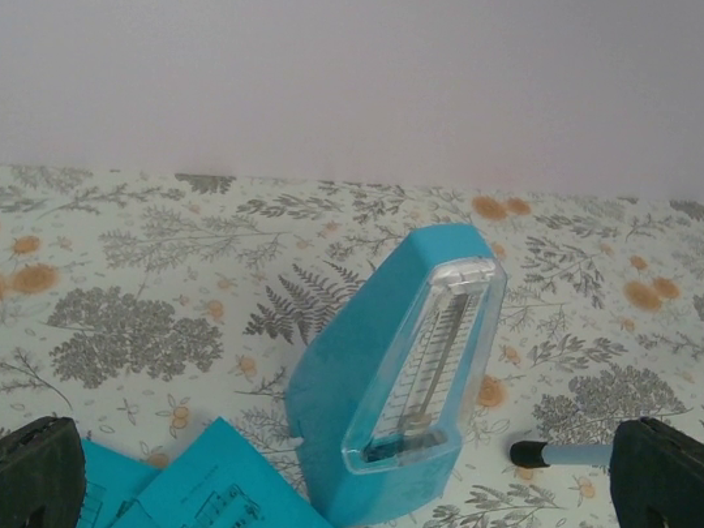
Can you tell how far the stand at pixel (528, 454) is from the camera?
41.4 centimeters
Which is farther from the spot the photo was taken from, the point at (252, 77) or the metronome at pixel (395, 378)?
The point at (252, 77)
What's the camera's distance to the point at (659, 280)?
61.3 centimeters
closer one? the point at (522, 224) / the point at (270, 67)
The point at (270, 67)
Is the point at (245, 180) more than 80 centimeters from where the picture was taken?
No
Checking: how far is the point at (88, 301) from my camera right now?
43.1 centimeters
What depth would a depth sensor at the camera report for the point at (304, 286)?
49.3 centimeters
